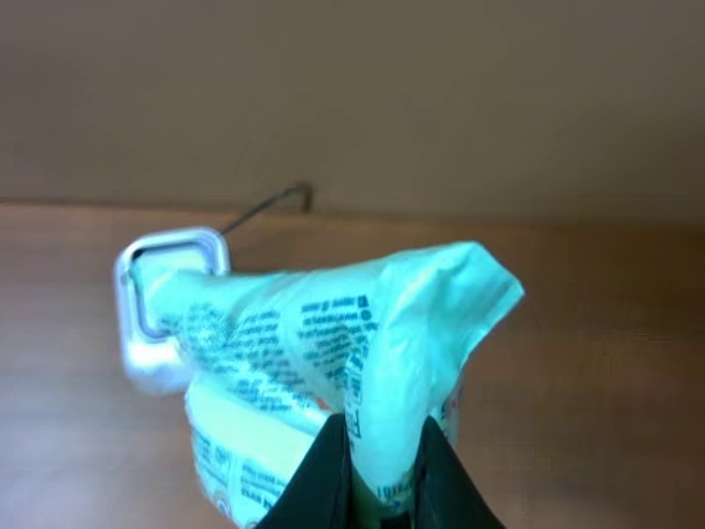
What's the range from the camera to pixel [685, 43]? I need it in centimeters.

Roughly 32.7 centimeters from the viewpoint.

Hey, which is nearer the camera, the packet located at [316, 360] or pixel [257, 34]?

It's the packet located at [316, 360].

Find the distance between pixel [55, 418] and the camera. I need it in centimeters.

The depth is 44.2 centimeters.

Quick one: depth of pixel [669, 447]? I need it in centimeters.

Around 42.0 centimeters.

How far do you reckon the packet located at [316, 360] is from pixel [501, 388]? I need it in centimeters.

Approximately 39.3 centimeters.

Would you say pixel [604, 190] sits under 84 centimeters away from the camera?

yes

